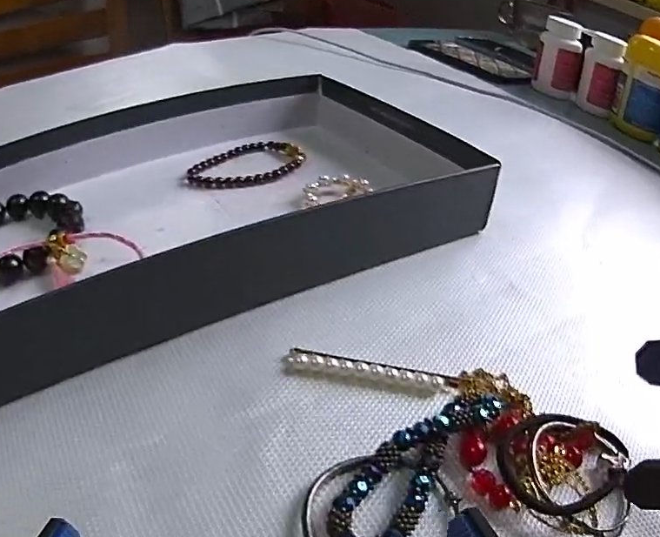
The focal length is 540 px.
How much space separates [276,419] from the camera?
0.18m

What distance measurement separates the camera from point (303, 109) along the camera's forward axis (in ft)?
1.25

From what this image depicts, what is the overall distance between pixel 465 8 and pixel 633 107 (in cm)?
83.3

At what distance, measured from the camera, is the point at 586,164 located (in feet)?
1.33

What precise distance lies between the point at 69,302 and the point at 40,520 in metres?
0.07

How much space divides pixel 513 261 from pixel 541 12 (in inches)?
29.08

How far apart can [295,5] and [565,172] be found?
41.64 inches

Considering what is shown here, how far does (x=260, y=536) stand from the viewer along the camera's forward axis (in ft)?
0.46

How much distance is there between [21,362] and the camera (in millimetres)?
164

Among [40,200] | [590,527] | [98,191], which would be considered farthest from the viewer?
[98,191]

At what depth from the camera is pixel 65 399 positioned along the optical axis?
6.86 inches

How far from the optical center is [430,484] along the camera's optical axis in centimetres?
15.2

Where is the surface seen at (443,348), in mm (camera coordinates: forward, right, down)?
(212, 46, 31)

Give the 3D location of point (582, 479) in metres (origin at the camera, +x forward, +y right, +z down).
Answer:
(0.159, 0.089, 0.067)

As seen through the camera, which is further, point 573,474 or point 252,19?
point 252,19

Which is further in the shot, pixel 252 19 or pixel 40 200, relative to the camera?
pixel 252 19

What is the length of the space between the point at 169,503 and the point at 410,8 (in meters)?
1.41

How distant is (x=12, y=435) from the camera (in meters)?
0.16

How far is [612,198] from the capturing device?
0.36 metres

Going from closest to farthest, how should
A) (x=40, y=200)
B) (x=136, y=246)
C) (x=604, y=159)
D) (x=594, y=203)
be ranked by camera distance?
(x=136, y=246) < (x=40, y=200) < (x=594, y=203) < (x=604, y=159)

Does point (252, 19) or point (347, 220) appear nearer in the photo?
point (347, 220)

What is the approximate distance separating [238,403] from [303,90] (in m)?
0.26

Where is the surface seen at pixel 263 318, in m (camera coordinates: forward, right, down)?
(0.217, -0.027, 0.020)
